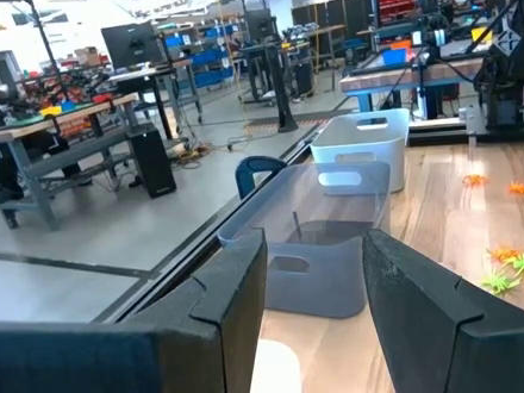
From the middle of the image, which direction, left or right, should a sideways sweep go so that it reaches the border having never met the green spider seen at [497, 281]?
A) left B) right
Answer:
A
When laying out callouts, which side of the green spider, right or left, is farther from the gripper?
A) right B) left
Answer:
A
